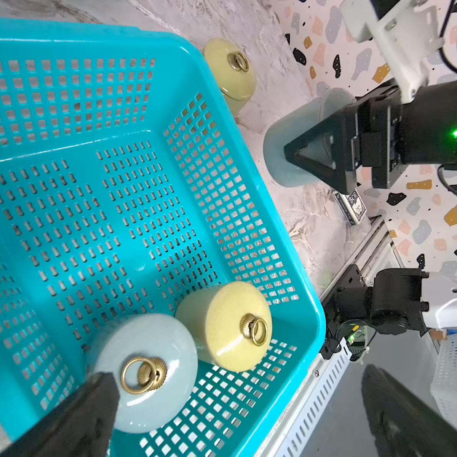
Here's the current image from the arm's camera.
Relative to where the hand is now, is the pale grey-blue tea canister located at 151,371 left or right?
Left
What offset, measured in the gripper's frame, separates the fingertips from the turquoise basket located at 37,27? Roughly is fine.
Left by 14 cm, up by 13 cm and forward by 16 cm
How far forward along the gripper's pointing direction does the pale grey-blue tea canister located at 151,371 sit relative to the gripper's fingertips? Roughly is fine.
6 cm
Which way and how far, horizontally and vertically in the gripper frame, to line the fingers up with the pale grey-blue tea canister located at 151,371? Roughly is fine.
Left by 6 cm and down by 8 cm
